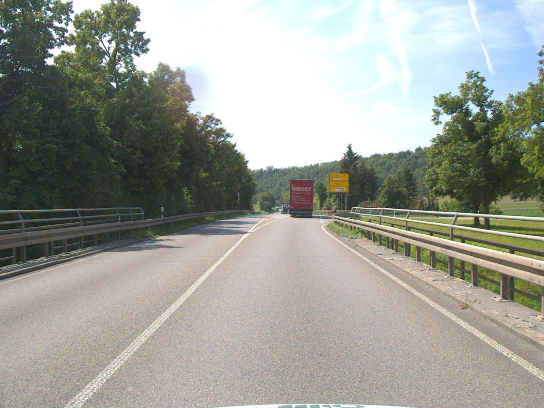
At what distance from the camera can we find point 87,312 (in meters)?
7.80

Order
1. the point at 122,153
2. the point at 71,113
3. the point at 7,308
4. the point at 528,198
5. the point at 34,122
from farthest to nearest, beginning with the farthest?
1. the point at 528,198
2. the point at 122,153
3. the point at 71,113
4. the point at 34,122
5. the point at 7,308

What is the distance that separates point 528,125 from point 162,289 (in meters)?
29.7

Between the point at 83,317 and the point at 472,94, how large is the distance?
134 ft

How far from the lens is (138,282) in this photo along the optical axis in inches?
423

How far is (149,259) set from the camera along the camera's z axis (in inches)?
598

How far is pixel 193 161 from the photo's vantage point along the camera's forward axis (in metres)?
45.3

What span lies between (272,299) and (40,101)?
1839 cm

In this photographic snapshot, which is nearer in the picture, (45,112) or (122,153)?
(45,112)

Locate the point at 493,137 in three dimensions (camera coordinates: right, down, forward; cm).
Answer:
(1639, -471, 4008)

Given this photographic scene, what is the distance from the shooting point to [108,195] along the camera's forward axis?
27.0m

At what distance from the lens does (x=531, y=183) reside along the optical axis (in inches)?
1715

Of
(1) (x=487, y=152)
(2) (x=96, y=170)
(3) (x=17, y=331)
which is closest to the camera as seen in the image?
(3) (x=17, y=331)

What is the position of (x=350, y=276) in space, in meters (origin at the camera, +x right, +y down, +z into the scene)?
(1.68, 1.48, 11.67)

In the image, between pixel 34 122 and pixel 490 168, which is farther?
pixel 490 168

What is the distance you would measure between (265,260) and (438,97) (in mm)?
34097

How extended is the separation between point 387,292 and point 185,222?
94.2 ft

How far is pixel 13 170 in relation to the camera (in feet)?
76.2

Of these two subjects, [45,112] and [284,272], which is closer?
[284,272]

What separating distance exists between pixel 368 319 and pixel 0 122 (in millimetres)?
20656

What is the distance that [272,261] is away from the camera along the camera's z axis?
14.4 meters

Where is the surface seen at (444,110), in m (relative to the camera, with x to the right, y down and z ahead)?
(14.41, -7.40, 45.19)

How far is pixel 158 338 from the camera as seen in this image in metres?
6.25
